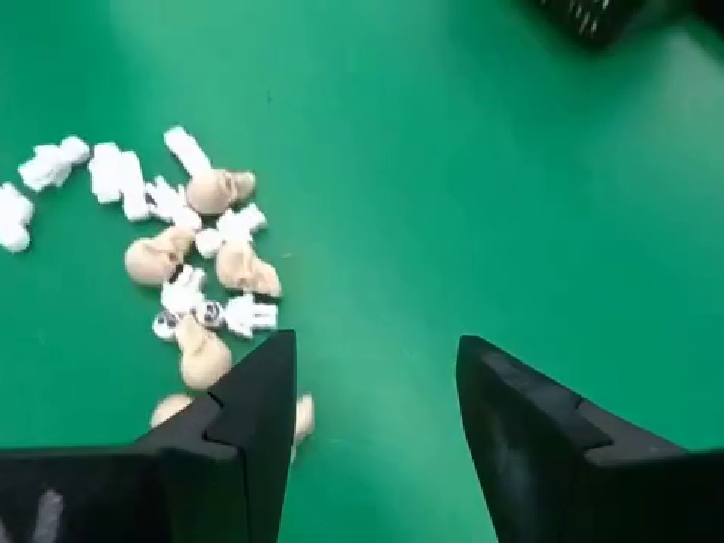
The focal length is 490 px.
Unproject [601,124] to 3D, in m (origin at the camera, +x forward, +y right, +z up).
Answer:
(0.279, 0.133, 0.082)

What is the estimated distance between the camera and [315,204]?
241 millimetres

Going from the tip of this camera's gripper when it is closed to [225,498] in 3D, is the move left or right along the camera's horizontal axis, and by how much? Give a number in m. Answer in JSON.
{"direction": "left", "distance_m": 0.020}

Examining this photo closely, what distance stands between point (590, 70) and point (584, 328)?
0.166m

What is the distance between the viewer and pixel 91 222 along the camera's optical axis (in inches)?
9.02

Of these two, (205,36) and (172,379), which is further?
(205,36)

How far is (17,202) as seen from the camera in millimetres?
226

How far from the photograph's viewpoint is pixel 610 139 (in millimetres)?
275

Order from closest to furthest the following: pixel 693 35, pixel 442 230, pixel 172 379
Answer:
1. pixel 172 379
2. pixel 442 230
3. pixel 693 35

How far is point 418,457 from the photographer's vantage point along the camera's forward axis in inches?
7.77

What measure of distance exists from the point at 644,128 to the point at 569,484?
27.3 centimetres

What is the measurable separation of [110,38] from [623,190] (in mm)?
305

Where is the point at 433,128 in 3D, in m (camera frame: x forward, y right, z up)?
(0.269, 0.039, 0.078)

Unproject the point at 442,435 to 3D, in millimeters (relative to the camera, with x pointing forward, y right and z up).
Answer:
(202, 33, -67)

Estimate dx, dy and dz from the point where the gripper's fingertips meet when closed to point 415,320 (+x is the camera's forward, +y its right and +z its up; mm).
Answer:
(112, 20, -3)

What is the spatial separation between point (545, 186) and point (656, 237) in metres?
0.059

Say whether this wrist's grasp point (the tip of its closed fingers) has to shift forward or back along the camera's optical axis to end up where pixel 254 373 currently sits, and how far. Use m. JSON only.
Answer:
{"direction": "back", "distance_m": 0.028}

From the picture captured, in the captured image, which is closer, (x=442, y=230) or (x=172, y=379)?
(x=172, y=379)

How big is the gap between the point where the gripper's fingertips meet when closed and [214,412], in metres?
0.049

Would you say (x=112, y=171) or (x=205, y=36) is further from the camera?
(x=205, y=36)

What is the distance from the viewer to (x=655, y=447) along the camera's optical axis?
0.205 feet

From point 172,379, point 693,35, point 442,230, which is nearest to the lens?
point 172,379

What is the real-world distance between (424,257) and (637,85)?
0.177 meters

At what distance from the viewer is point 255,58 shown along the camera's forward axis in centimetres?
28.5

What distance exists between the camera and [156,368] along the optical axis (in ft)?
0.657

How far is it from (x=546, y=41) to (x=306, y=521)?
29.9 cm

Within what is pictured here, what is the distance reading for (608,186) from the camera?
261 millimetres
